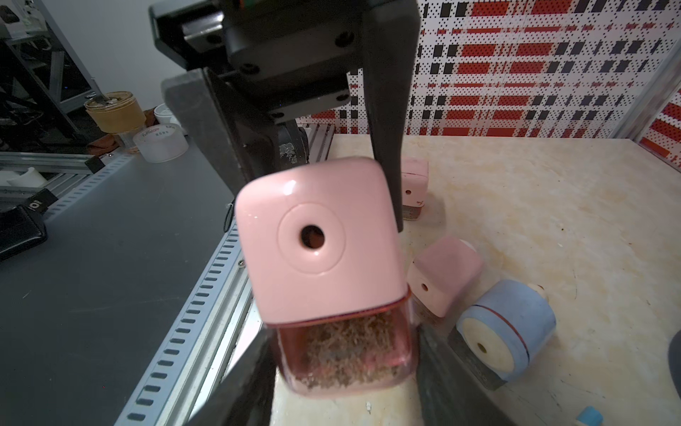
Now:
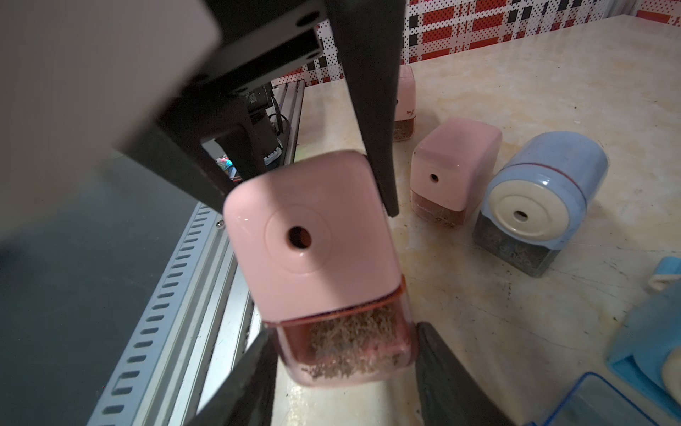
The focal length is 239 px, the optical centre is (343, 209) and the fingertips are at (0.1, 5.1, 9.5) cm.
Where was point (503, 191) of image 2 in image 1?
[471, 324]
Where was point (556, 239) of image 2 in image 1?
[505, 374]
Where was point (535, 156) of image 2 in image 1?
[499, 305]
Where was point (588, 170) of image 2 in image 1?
[537, 330]
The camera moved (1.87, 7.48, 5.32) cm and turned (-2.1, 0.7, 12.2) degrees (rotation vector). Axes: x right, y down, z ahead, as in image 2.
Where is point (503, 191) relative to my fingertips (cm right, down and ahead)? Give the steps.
Same point in image 1: (471, 324)
Lens distortion: small, but non-square pixels can throw off triangulation
Estimated depth ≈ 16.8 cm
Right of the camera = (x - centre x) × depth / focal length = (503 - 343) × 16.8 / 239 = 11.2 cm
Down from the camera = (y - centre y) × depth / focal length = (191 - 209) × 16.8 / 239 = -1.3 cm
Offset = (right, down, depth) - fingertips = (11.2, -1.3, 16.8) - (0.1, 5.1, 9.5) = (11.1, -6.4, 7.3) cm
If I closed now, would that point be between the fingertips? no
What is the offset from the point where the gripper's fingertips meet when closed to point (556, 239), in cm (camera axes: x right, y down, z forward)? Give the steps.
Same point in image 1: (505, 374)
Lens distortion: small, but non-square pixels can throw off triangulation
Estimated depth ≈ 16.1 cm
Right of the camera = (x - centre x) × depth / focal length = (556 - 343) × 16.1 / 239 = 14.3 cm
Down from the camera = (y - centre y) × depth / focal length = (239 - 209) × 16.1 / 239 = 2.0 cm
Offset = (right, down, depth) - fingertips = (14.3, 2.0, 16.1) - (0.1, 5.1, 9.5) = (14.2, -3.1, 6.6) cm
If I closed now, would that point be between the fingertips? no
